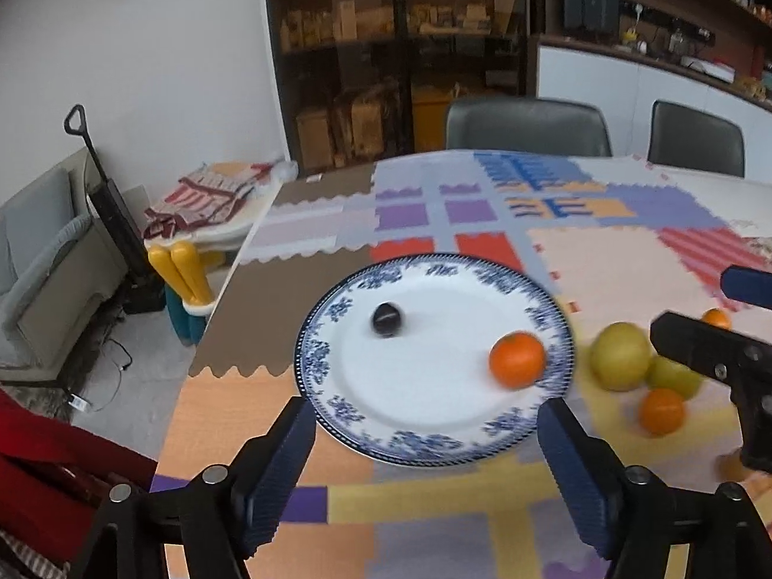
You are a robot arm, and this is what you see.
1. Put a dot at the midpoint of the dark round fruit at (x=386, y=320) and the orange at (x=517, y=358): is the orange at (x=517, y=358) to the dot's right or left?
right
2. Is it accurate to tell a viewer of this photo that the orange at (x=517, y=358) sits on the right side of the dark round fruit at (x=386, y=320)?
yes
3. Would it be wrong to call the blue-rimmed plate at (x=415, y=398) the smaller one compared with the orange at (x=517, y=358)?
yes
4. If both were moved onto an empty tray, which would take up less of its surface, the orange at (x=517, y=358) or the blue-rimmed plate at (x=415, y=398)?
the orange
